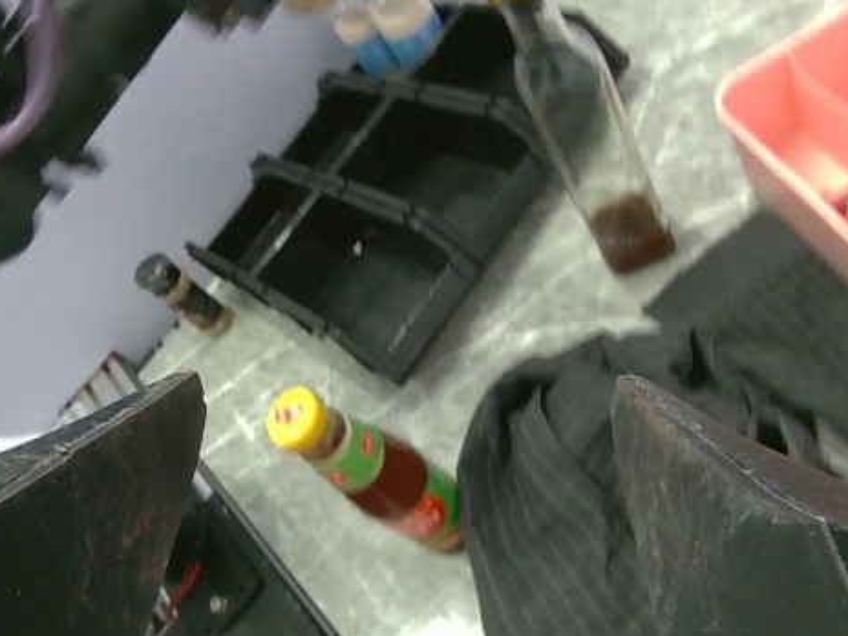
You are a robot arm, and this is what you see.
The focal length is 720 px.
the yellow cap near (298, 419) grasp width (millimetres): 33
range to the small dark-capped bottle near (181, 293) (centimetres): 71.9
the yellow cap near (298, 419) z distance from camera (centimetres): 38.2
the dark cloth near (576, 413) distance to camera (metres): 0.449
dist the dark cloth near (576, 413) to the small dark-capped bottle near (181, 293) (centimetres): 44.1
